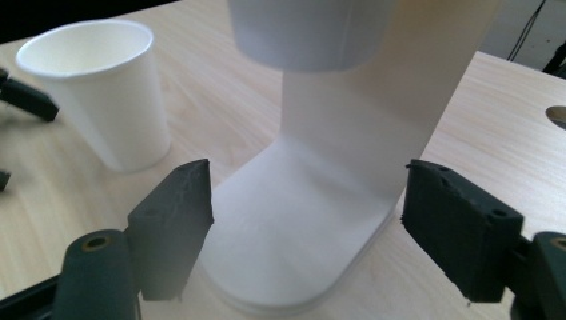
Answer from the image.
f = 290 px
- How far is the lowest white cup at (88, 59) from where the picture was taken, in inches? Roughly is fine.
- Roughly 8 in from the viewpoint.
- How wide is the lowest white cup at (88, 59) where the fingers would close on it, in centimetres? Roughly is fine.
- 7 cm or so.
